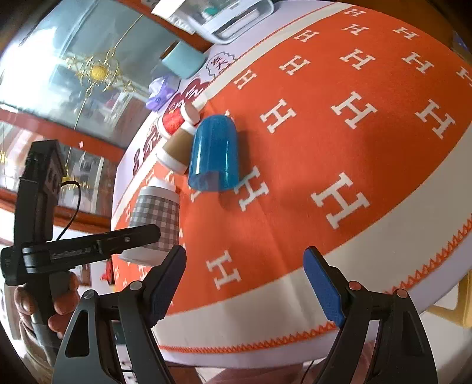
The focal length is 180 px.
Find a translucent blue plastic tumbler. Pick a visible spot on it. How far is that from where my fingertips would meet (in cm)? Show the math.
Where the fingertips would meet: pixel (244, 252), depth ≈ 12.9 cm
Translucent blue plastic tumbler: pixel (214, 169), depth ≈ 22.7 cm
Forward = object depth - fingertip depth = 22.7 - 12.9 = 9.8 cm
Right of the fingertips ≈ -3.7 cm
Down from the fingertips ≈ -7.8 cm
Total distance = sqrt(forward^2 + right^2 + down^2) = sqrt(9.8^2 + (-3.7)^2 + (-7.8)^2) = 13.1 cm
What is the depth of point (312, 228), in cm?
18.8
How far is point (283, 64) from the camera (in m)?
0.27
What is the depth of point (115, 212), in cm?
65.7
